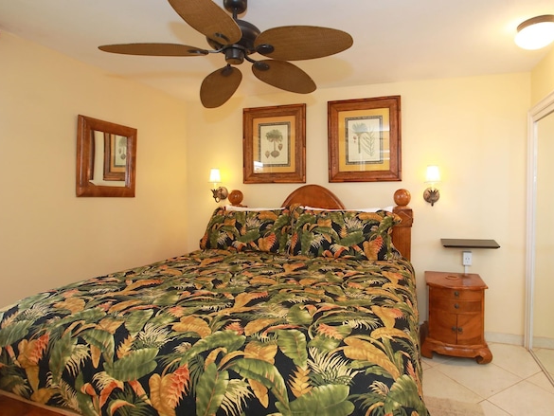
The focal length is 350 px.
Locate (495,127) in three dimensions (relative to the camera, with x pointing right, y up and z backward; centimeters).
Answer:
(184, 68, -297)

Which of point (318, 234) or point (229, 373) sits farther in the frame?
point (318, 234)

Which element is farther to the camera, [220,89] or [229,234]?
[229,234]

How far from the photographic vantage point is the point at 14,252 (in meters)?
2.28

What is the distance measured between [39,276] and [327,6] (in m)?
2.53

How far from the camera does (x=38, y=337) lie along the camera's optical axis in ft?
4.32

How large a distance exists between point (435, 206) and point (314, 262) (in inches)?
53.6

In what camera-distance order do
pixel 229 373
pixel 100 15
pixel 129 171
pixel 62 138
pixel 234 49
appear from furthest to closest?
1. pixel 129 171
2. pixel 62 138
3. pixel 100 15
4. pixel 234 49
5. pixel 229 373

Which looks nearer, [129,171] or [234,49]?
[234,49]

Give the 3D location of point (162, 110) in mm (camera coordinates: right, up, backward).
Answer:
(-1164, 990, -3565)

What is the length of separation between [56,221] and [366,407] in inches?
97.2

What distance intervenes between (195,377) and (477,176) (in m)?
2.88

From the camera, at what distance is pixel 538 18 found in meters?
2.01

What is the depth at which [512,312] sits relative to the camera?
2.96 meters

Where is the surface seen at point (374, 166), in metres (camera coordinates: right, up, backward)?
(0.90, 0.38, -3.25)

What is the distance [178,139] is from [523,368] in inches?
143

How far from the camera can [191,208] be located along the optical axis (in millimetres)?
3924

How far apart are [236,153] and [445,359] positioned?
2657 millimetres

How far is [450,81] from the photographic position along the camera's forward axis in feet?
10.1

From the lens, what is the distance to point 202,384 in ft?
3.38

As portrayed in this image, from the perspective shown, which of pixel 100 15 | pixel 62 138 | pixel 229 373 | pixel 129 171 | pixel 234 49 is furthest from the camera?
pixel 129 171

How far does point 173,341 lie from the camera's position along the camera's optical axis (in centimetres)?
116

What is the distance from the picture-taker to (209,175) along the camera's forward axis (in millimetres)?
3833
